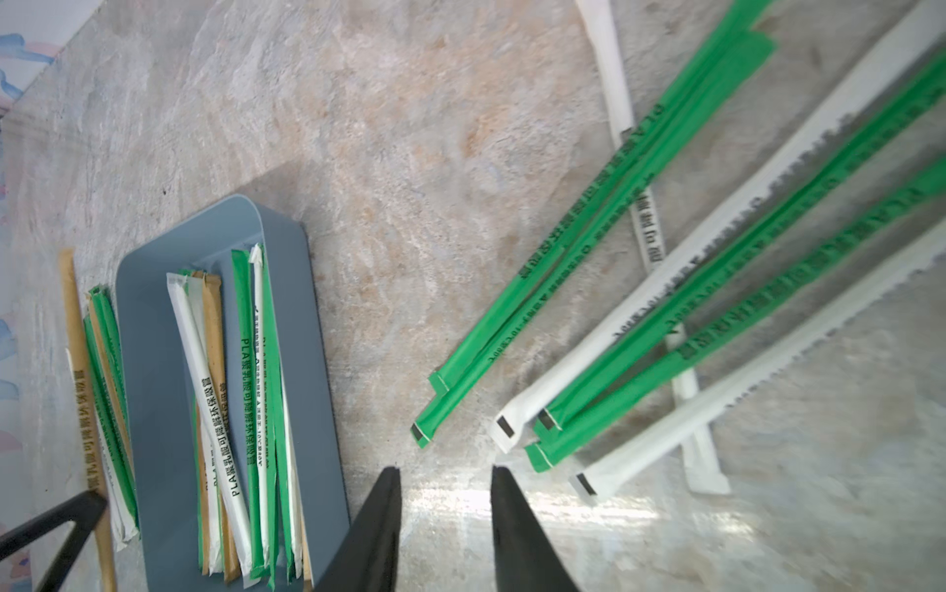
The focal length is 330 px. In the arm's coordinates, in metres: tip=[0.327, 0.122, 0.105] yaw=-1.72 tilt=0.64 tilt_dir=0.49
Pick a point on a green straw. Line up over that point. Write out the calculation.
Green straw: at (559, 442)
Going straight down, the gripper lands at: (518, 411)
Error right in the image ≈ 0.020 m
Error up in the image ≈ -0.012 m
Image right, in the arm's axes = (cos(yaw), sin(yaw)) = (cos(-1.72), sin(-1.72)) = (-0.149, -0.989)
Image up, in the arm's axes = (-sin(yaw), cos(yaw)) = (0.989, -0.149)
Move = error right * image right + error up * image up = 0.020 * (-0.149, -0.989) + (-0.012) * (0.989, -0.149) = (-0.015, -0.018) m
Goal = tip + move = (0.327, 0.122) + (-0.015, -0.018) = (0.312, 0.104) m
Distance to move = sqrt((-0.015)^2 + (-0.018)^2) = 0.023 m
Lined up to begin with (within 0.02 m)? 0.023 >= 0.02, so no
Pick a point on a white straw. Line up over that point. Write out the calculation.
White straw: at (596, 484)
Going straight down, the gripper lands at: (518, 411)
Error right in the image ≈ 0.036 m
Error up in the image ≈ -0.029 m
Image right, in the arm's axes = (cos(yaw), sin(yaw)) = (cos(-1.72), sin(-1.72)) = (-0.149, -0.989)
Image up, in the arm's axes = (-sin(yaw), cos(yaw)) = (0.989, -0.149)
Move = error right * image right + error up * image up = 0.036 * (-0.149, -0.989) + (-0.029) * (0.989, -0.149) = (-0.034, -0.031) m
Goal = tip + move = (0.327, 0.122) + (-0.034, -0.031) = (0.293, 0.091) m
Distance to move = sqrt((-0.034)^2 + (-0.031)^2) = 0.046 m
Lined up to begin with (within 0.02 m)? 0.046 >= 0.02, so no
